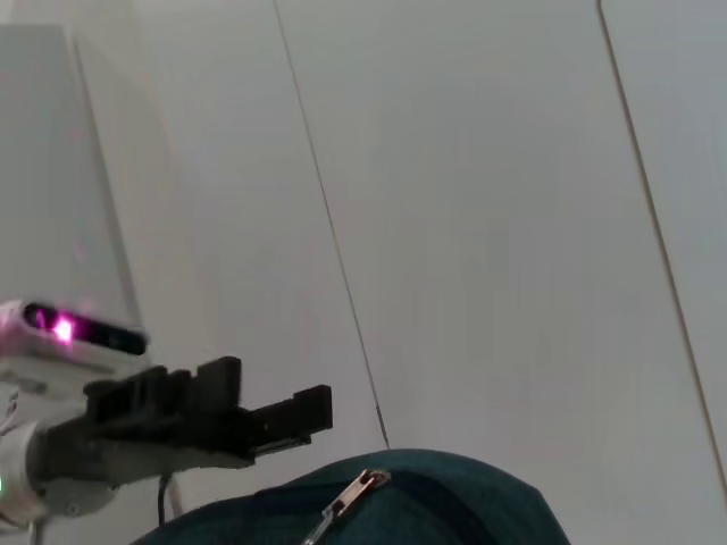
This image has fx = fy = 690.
From where this photo was taken, how far away is point (471, 377)?

Looks like 62.0 cm.

Do you think point (83, 102) or point (602, 424) is closer to the camera?

The nearer one is point (602, 424).

Tell me the distance from the viewpoint to point (128, 48).

It's roughly 114.7 cm from the lens.

Looking at this photo, what's the depth of point (654, 55)?

43.9 cm, roughly.

Roughly how far is point (471, 377) from point (83, 102) in the actual scene?

The distance is about 109.0 cm.

